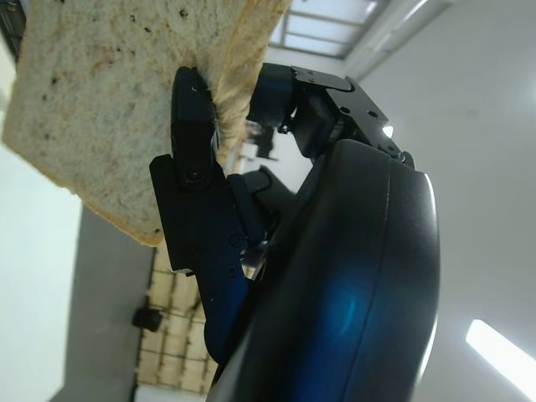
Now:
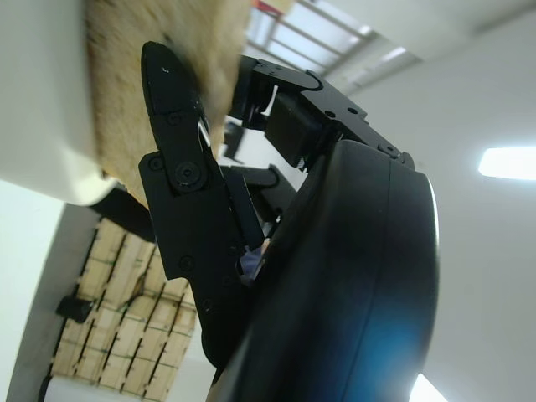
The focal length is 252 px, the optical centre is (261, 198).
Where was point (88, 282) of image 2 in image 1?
[156, 293]
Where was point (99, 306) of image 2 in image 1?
[168, 314]
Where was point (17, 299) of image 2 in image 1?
[54, 272]
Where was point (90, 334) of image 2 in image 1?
[165, 341]
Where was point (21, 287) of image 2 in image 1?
[56, 261]
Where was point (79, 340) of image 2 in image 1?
[156, 348]
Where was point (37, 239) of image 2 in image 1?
[63, 218]
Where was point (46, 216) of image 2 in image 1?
[68, 198]
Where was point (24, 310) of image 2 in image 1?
[65, 285]
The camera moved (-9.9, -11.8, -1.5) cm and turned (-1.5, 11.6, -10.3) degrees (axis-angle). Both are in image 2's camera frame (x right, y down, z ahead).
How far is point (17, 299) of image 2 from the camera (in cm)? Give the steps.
In image 1: (54, 272)
Lens distortion: too large to triangulate
Estimated depth ~ 40.6 cm
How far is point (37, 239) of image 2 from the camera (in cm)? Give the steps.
In image 1: (63, 218)
Lens distortion: small
With the camera's turn undone = (63, 218) rotated by (1.5, -11.6, 10.3) degrees = (-36, 166)
Shift in x = -36 - 37 = -73 px
Pixels from centre = -36 - 261 = -297 px
Depth = (focal length * move right - pixels from centre * move ahead) / shift = (252 * (-9.9) - (-297) * (-1.5)) / (-73) = (-2494.8 - 445.5) / (-73) = -2940.3 / (-73) = 40.3 cm
